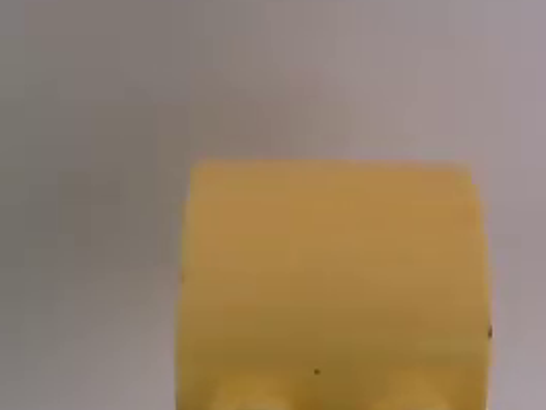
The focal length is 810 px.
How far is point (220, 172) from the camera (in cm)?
9.7
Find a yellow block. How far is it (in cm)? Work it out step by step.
Position in the image: (334, 338)
Endpoints: (178, 394), (484, 398)
Size in pixels = √((484 − 178)² + (398 − 394)²) = 306 px
Actual size ≈ 3.2 cm
Distance = focal length × actual size / size in pixels = 810 × 3.2 / 306 = 8.5 cm
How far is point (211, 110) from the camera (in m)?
0.12
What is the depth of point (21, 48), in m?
0.12
